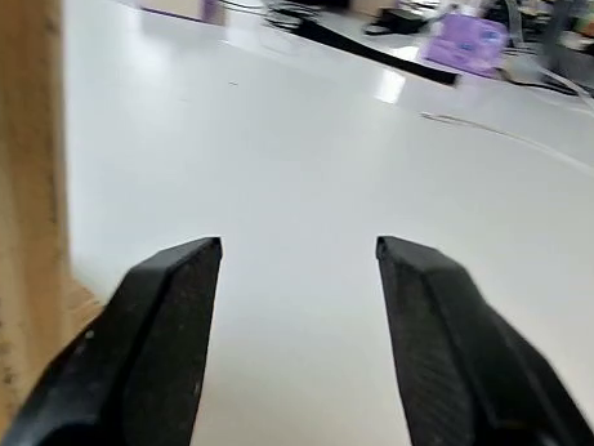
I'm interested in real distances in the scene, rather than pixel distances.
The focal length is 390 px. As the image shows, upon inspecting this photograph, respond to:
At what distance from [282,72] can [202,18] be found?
0.201 m

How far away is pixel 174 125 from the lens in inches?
14.09

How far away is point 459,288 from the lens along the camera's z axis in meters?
0.067

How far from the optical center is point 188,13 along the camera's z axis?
598 millimetres

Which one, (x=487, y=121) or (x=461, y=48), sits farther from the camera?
(x=461, y=48)

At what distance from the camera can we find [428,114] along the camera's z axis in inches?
19.02

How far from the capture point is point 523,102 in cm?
58.0

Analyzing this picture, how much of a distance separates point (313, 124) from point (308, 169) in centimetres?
8.7

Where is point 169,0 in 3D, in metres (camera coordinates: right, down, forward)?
(-0.188, -0.329, 0.590)

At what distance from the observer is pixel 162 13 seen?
59.7cm

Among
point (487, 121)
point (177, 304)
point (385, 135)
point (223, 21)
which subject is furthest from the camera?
point (223, 21)

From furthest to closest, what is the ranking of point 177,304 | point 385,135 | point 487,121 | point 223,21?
point 223,21 → point 487,121 → point 385,135 → point 177,304

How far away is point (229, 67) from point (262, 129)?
0.499 ft

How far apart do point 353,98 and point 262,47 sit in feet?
0.577

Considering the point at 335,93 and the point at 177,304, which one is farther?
the point at 335,93

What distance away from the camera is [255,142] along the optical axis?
0.360 metres

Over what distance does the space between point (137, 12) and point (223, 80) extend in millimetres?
244

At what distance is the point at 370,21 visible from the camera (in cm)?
78.2

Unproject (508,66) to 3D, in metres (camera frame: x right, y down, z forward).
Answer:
(0.383, -0.283, 0.700)

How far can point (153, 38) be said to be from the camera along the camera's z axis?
1.689 feet

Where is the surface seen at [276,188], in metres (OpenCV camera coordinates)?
(-0.016, -0.027, 0.312)

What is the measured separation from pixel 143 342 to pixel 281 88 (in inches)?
17.34

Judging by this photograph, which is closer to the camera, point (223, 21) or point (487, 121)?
point (487, 121)
